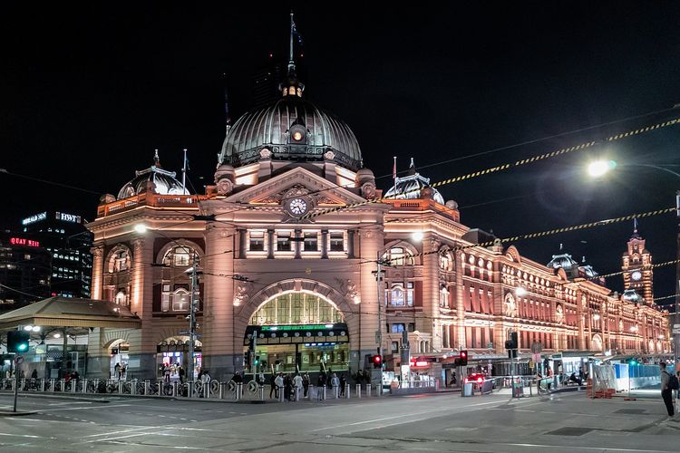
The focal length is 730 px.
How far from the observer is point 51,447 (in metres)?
19.7

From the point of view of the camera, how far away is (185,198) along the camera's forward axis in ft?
224

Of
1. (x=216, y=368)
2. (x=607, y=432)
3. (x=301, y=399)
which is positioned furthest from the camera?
(x=216, y=368)

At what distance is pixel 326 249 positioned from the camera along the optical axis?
64.1 m

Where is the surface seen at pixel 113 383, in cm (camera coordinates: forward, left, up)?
(5181, 1609, -1119)

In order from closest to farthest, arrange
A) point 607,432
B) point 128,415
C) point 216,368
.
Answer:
point 607,432 → point 128,415 → point 216,368

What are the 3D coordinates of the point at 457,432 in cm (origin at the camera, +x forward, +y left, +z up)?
(2269, -366, -642)

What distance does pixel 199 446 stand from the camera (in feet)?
65.3

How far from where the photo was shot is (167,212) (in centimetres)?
6669

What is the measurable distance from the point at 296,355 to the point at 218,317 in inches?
321

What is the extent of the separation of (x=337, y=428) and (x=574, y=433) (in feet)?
25.2

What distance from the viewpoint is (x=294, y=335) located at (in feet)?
208

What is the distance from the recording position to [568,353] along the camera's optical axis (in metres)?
77.4

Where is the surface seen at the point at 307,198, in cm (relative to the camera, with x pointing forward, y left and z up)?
(6306, 279, 239)

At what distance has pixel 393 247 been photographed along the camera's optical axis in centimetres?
6962

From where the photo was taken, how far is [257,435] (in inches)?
904

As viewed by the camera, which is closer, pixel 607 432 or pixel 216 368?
pixel 607 432

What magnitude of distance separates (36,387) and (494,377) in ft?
120

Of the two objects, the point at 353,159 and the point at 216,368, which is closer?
the point at 216,368

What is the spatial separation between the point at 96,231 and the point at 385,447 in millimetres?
58433

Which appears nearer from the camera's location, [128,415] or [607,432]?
[607,432]

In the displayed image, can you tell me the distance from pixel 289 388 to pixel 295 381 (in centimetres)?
60

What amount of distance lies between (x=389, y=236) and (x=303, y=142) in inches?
498
